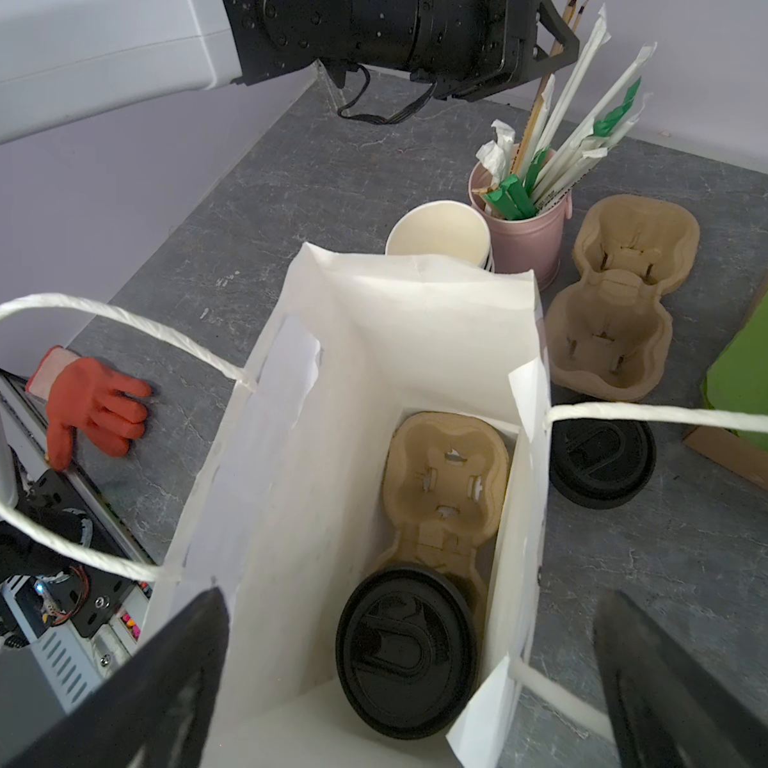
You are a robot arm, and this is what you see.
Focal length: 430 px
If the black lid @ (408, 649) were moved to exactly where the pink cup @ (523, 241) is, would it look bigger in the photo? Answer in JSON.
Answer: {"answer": "no"}
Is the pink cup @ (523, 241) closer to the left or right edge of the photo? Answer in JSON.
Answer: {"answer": "right"}
